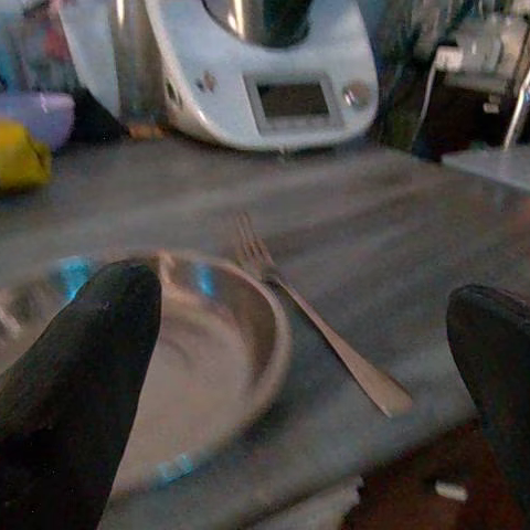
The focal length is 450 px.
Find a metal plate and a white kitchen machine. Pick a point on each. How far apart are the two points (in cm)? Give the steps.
Metal plate: at (222, 350), depth ≈ 23.2 cm
White kitchen machine: at (272, 74), depth ≈ 56.8 cm
Difference in the image plane ≈ 28.6 cm
Depth difference = 56.8 − 23.2 = 33.6 cm
Straight-line distance = √(difference in the image plane² + depth difference²) = √(28.6² + 33.6²) = 44.1 cm
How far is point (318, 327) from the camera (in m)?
0.260
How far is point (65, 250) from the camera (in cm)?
34.4
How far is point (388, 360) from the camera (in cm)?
24.3
